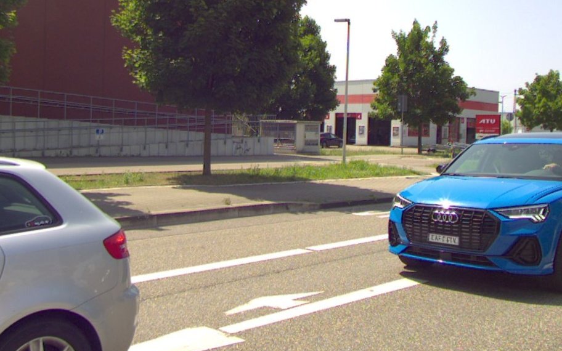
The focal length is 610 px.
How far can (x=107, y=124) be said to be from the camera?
2617 cm

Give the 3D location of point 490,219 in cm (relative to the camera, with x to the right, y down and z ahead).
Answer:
(204, 41, 635)

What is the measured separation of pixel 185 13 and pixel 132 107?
45.4 ft

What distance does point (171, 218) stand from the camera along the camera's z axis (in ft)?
35.7

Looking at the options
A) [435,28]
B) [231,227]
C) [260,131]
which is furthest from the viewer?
[435,28]

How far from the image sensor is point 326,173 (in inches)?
768

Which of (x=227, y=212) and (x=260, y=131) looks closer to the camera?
(x=227, y=212)

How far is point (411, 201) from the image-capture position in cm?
694

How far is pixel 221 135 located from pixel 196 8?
15643 millimetres

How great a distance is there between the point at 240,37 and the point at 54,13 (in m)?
12.0

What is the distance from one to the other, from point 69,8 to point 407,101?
68.1 ft

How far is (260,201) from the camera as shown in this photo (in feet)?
41.8

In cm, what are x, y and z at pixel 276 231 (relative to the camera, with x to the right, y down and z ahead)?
(-9, 88, 1023)

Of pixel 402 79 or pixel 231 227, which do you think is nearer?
pixel 231 227

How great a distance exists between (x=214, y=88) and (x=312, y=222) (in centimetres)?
609

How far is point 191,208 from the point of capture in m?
11.4

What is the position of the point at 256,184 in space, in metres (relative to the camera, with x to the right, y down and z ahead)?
(-0.70, 0.23, 16.60)

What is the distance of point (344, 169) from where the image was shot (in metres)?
20.9

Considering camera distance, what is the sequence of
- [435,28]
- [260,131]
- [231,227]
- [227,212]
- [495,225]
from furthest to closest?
1. [435,28]
2. [260,131]
3. [227,212]
4. [231,227]
5. [495,225]

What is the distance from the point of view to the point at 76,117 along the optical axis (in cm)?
2682

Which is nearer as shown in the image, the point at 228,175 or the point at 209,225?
the point at 209,225

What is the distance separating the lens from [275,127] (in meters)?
34.6

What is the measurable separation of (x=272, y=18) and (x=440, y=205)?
10.8m
